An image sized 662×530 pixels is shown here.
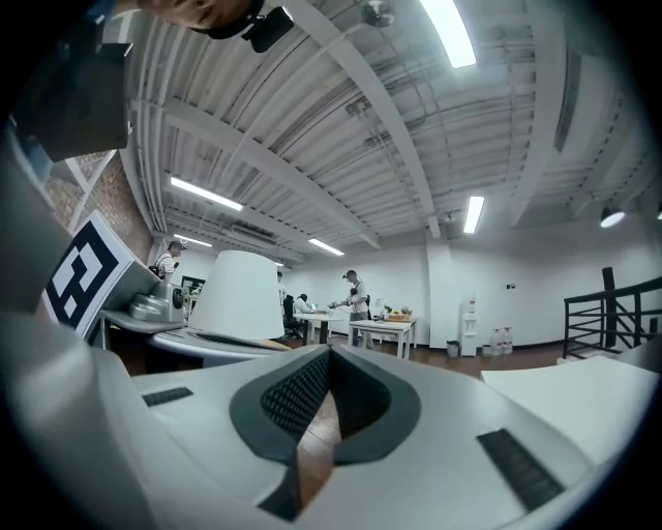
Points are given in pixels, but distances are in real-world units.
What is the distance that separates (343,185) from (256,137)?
4.908 feet

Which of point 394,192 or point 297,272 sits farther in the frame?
point 297,272

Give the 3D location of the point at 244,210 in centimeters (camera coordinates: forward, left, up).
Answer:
(298.3, 181.2, 115.0)

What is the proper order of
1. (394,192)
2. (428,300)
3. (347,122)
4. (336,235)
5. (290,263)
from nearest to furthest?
(347,122) → (394,192) → (428,300) → (336,235) → (290,263)

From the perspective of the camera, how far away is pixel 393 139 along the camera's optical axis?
1253 mm

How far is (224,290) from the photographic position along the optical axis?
0.236m

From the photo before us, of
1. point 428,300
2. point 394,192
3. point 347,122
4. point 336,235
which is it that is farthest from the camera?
point 336,235

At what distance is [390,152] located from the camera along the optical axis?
1.702 m

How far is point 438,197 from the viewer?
7.674 ft

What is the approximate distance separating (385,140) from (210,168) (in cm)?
265.0

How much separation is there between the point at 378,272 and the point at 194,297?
4.825m

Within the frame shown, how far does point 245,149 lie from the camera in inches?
58.54

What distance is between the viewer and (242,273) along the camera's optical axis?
0.852 feet

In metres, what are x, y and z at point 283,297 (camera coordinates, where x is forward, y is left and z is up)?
(3.751, 1.140, -0.827)

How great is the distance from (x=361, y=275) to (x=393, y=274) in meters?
0.913

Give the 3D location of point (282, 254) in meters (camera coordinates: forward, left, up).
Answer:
(5.217, 1.609, 0.357)

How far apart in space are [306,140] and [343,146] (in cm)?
47.8

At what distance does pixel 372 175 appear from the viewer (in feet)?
6.987

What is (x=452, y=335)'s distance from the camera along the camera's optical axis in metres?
2.530

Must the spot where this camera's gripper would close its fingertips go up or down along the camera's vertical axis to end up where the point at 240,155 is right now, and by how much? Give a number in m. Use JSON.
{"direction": "up", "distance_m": 1.378}

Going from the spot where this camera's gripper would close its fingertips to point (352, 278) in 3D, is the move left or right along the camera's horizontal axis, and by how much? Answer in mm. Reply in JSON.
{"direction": "right", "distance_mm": 395}

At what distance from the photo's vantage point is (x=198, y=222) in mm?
3247

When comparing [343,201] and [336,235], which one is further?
[336,235]

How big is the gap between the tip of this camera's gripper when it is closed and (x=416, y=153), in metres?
2.015

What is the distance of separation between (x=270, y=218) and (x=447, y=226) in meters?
4.170

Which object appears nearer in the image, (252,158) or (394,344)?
(252,158)

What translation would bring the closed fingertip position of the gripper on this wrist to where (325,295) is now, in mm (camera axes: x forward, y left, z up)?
(4846, 133, -950)
